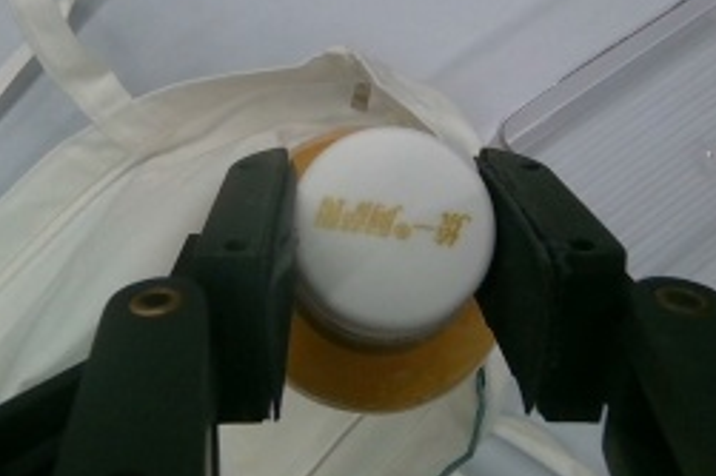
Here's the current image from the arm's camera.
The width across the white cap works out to 2.8 centimetres.
